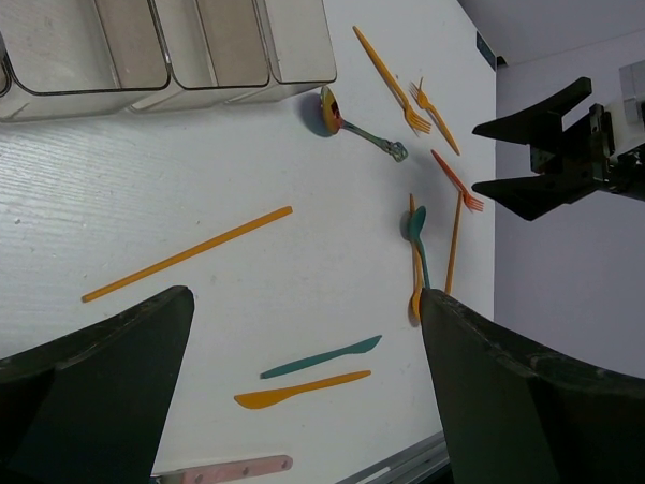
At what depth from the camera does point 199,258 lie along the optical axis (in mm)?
316

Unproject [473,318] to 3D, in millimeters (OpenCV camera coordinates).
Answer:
(40, 20, 111)

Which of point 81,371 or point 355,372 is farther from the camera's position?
point 355,372

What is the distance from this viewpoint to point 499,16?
2.528 feet

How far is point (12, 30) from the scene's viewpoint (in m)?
0.229

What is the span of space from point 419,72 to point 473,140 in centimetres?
21.1

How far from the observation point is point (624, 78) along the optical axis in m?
0.381

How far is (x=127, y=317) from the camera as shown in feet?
0.363

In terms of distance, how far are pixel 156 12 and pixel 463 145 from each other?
58.4 centimetres

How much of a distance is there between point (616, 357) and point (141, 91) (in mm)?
857

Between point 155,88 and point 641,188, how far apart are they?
0.492 meters

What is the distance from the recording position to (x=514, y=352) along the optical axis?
0.087 metres

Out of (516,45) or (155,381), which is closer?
(155,381)

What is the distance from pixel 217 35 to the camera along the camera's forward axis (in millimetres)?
260

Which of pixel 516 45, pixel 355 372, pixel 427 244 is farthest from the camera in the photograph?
pixel 516 45

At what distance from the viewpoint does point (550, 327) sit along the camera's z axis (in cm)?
81.4

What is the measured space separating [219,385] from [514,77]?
888 millimetres

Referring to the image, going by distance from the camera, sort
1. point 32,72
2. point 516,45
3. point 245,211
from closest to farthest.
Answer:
point 32,72 < point 245,211 < point 516,45

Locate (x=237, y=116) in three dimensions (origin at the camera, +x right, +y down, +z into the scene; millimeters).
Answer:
(-70, -103, 347)

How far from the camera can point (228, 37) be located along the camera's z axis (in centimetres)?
26.6

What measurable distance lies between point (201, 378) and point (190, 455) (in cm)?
5.6

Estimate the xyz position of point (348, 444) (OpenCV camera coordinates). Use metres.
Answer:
(0.028, 0.219, 0.449)

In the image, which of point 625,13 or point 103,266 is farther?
point 625,13
